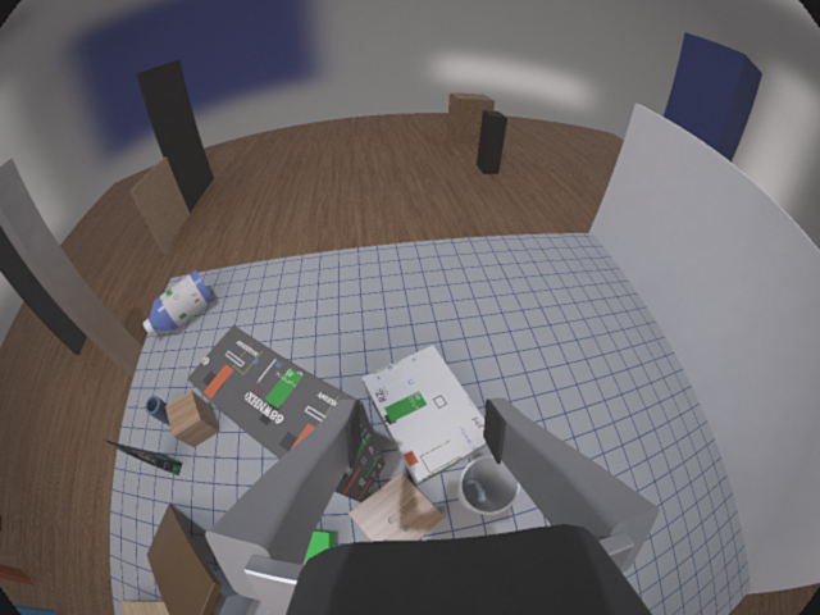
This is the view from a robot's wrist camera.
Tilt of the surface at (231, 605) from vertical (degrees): 0
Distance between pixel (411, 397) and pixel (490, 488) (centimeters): 14.9
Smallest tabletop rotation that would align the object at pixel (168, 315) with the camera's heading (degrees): 42
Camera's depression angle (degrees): 50
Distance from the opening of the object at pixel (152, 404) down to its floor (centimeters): 4.5
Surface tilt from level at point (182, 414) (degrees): 0
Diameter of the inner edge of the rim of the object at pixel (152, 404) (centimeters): 2.4
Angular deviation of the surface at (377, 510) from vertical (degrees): 90
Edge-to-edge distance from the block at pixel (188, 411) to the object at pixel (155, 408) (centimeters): 1.4
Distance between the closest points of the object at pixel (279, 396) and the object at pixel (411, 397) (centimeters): 2.1
